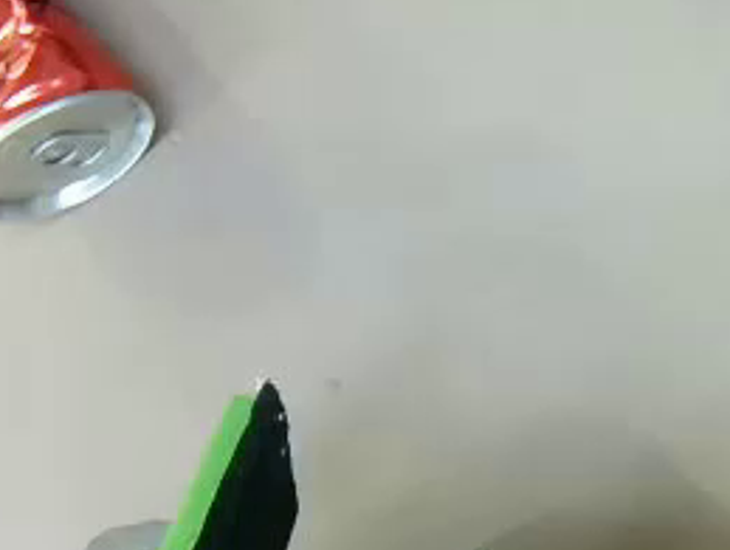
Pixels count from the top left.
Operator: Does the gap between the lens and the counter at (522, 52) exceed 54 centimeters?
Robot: No
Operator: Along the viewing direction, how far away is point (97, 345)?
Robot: Around 27.4 centimeters
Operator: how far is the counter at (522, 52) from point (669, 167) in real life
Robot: Around 4.5 centimeters
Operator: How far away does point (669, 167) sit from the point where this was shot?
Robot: Around 23.1 centimeters
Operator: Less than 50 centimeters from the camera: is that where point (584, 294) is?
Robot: Yes
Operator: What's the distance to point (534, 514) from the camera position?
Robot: Around 24.1 centimeters
